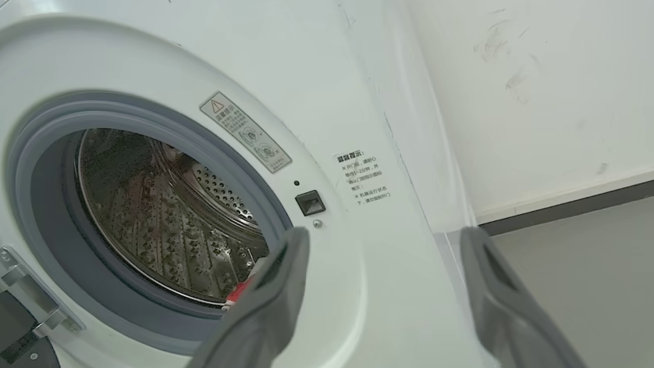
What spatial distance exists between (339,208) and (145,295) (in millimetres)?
382

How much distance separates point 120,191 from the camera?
2.313ft

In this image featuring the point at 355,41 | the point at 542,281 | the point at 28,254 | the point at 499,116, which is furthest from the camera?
the point at 499,116

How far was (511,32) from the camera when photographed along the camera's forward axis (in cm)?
77.1

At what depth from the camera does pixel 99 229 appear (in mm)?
581

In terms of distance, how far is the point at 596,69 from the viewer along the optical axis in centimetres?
74.5

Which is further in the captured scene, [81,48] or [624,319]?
[624,319]

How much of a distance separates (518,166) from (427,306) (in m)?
0.65

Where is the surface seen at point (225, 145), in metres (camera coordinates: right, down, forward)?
(-0.089, -0.034, 0.363)

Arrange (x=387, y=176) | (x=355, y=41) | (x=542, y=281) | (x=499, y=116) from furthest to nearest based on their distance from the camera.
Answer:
(x=499, y=116) > (x=542, y=281) > (x=387, y=176) > (x=355, y=41)

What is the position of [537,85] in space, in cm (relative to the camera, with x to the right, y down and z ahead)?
(45.1, -21.4, 79.5)

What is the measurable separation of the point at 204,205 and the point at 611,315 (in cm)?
84.3

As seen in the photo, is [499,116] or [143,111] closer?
[143,111]

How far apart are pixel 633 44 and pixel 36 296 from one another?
1082 millimetres

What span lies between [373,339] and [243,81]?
0.28 meters

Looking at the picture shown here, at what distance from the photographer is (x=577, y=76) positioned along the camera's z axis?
76.0 centimetres

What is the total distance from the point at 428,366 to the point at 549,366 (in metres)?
0.38

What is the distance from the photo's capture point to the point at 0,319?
1.594 ft

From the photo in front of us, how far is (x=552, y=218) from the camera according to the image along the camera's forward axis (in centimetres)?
90.1

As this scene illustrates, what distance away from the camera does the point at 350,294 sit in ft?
1.31

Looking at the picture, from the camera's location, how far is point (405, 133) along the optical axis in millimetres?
339

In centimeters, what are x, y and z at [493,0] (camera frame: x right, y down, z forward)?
(33.1, -36.7, 75.9)

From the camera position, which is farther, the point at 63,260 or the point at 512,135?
the point at 512,135
